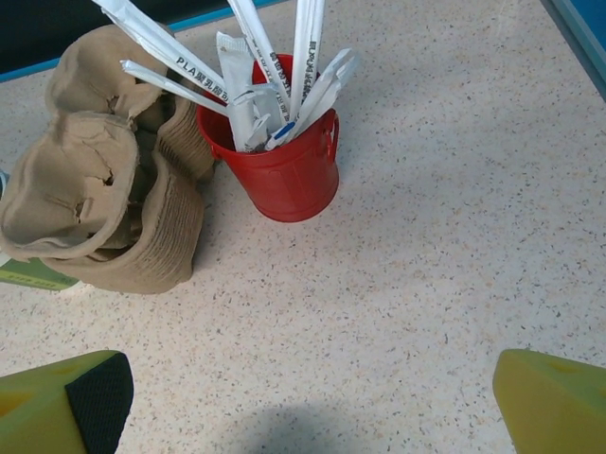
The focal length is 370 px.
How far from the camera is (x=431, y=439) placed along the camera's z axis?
0.876ft

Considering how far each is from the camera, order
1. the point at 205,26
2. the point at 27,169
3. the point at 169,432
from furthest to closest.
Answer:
the point at 205,26, the point at 169,432, the point at 27,169

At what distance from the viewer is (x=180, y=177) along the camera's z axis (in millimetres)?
295

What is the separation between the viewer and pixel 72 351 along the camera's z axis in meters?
0.348

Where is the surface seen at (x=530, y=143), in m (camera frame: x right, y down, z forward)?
(0.211, -0.082, 0.343)

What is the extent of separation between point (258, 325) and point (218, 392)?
0.064m

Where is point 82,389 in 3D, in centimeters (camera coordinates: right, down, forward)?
(-4.6, 3.3, 7.6)

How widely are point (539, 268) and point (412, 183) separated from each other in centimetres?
12.7

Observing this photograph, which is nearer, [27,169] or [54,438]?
[54,438]

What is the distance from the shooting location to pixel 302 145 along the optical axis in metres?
0.260

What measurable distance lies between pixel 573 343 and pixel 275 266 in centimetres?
24.4

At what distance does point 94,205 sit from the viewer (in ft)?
0.971

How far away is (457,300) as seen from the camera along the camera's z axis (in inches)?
11.86

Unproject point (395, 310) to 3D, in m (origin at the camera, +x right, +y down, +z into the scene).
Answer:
(0.075, 0.066, 0.308)

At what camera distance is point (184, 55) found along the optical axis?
25.3 cm

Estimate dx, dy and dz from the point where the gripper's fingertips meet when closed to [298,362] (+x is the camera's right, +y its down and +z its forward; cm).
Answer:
(-0.6, 7.4, 21.3)

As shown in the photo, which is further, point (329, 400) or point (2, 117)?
point (2, 117)

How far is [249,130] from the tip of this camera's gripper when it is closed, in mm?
189

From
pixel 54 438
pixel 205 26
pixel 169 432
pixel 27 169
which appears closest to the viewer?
pixel 54 438

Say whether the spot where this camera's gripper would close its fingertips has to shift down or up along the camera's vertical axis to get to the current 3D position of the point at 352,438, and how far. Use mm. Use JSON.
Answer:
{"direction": "down", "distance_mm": 122}

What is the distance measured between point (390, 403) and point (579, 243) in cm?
20.2

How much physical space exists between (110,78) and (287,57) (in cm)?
17.1

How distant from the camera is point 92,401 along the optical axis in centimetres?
7.8

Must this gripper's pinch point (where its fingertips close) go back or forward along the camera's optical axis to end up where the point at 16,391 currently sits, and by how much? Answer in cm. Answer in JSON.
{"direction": "back", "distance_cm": 2.2}

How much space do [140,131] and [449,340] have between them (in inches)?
11.64

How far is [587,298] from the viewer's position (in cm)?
28.4
